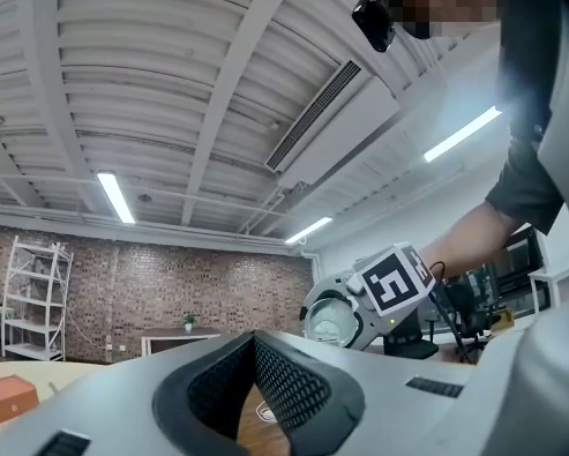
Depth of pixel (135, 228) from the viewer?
It's about 253 centimetres away.
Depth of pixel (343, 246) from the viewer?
It's about 431 centimetres away.
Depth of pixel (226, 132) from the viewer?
It's about 180 centimetres away.
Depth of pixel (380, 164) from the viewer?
It's about 268 centimetres away.
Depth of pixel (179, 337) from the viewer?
It's about 194 centimetres away.
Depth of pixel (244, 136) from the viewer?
It's about 191 centimetres away.
